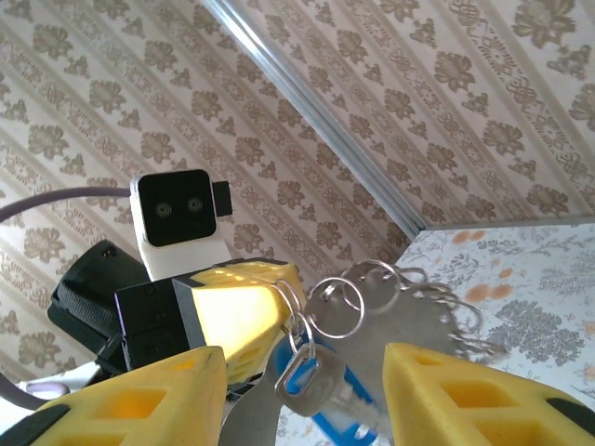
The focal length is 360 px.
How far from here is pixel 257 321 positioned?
142mm

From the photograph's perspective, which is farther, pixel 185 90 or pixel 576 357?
pixel 185 90

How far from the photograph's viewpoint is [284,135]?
2.798 feet

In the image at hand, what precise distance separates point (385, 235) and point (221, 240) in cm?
76.0

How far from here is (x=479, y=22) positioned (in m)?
0.470

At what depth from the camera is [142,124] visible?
2.455 ft

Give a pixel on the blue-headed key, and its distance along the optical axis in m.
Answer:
(321, 390), 0.129 m

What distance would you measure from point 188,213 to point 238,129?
0.644 m

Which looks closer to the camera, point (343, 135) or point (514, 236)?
point (514, 236)

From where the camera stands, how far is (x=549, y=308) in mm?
474

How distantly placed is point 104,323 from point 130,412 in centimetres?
20.6

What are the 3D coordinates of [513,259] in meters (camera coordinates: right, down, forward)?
(0.349, 0.061, 0.589)

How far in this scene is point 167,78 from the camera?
770mm

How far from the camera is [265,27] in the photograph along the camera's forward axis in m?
0.781

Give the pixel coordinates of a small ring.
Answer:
(299, 327)

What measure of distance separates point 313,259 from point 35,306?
1.853 ft

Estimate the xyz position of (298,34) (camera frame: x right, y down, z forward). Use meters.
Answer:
(-0.003, -0.379, 0.728)

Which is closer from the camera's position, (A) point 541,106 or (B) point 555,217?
(A) point 541,106

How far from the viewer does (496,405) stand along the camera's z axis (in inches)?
2.68
